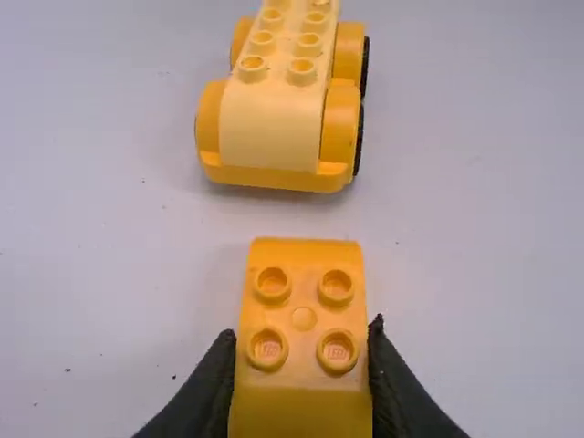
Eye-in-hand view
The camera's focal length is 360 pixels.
The horizontal and vertical correction to target the yellow block located at [305, 316] is 0.1 centimetres right and 1.3 centimetres up.
Seen from the wrist camera, the car located at [271, 123] is offset from the fingertips by 0.9 centimetres left.
The distance separating the orange block located at [305, 288] from the fingertips is 1.8 centimetres.
Along where the gripper points, the separation between its tips and the car located at [271, 123] is 4.2 centimetres.
To line up on the car located at [271, 123], the camera view shows the gripper should go up.
